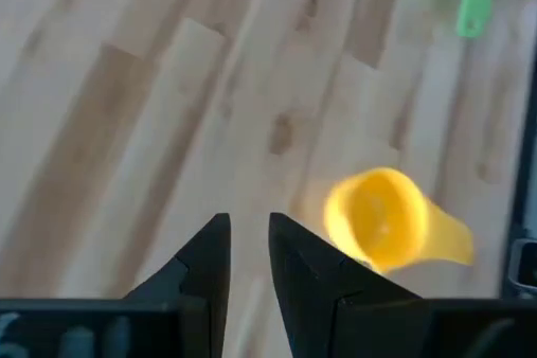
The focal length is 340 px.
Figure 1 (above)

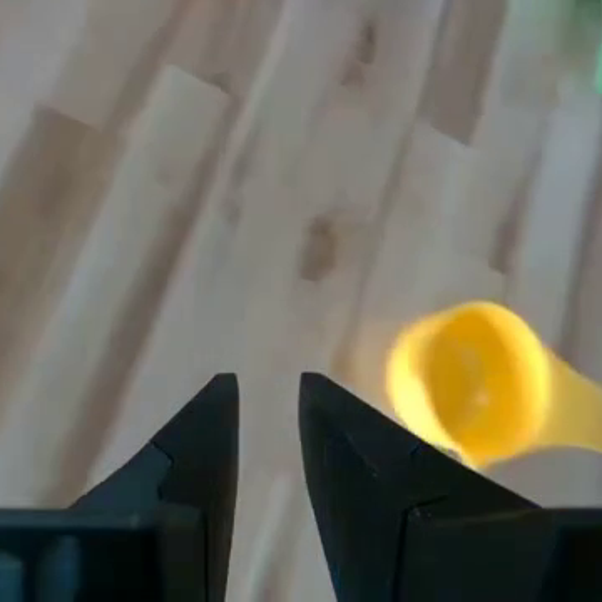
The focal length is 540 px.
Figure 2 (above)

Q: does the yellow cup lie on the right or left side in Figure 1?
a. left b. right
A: b. right
